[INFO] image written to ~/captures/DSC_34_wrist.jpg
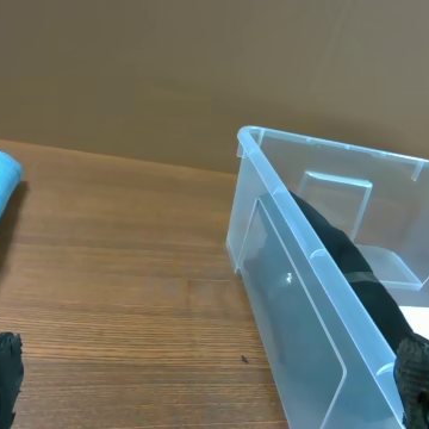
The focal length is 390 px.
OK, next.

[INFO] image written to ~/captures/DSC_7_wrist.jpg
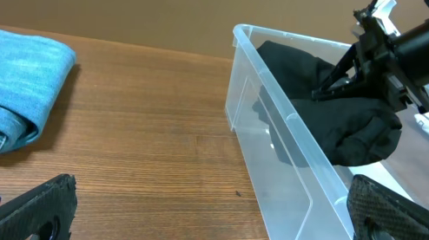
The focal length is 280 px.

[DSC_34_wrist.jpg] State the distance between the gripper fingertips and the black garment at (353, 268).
roughly 10.5 inches
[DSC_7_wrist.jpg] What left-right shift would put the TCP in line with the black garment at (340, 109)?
It comes to 4.7 inches right.
